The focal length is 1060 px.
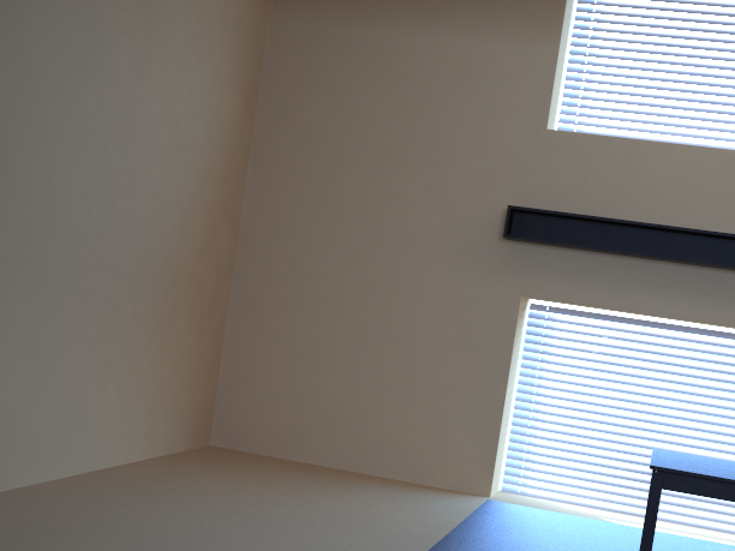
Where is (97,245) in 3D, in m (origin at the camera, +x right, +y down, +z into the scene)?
(-1.48, -0.16, 6.00)

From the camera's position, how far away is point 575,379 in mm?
7428

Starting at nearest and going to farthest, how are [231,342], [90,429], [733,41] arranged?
[90,429], [733,41], [231,342]

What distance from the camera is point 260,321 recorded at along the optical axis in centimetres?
772

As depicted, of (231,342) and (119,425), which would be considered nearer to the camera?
(119,425)

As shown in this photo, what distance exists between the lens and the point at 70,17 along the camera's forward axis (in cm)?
551

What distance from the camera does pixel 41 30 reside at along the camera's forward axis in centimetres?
530

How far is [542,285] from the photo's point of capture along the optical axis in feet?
23.5

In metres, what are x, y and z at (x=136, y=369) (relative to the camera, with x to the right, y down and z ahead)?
(-1.41, 0.58, 6.58)

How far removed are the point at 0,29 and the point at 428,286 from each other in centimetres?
336

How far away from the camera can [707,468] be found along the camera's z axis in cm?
548

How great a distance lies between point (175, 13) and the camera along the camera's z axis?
21.4 feet

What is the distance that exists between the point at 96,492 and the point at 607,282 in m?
3.52

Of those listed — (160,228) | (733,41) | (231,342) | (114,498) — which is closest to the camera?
(114,498)

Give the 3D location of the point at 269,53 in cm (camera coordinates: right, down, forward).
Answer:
(-69, -157, 782)

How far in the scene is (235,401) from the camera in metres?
7.74

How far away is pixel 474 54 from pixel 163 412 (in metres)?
3.19

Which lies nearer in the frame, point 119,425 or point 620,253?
point 119,425

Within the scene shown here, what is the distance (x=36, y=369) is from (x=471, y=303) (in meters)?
2.98

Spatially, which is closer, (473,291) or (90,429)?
(90,429)

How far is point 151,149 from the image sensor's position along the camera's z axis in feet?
21.1

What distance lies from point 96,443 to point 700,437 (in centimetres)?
397

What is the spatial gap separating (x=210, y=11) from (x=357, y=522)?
11.0ft
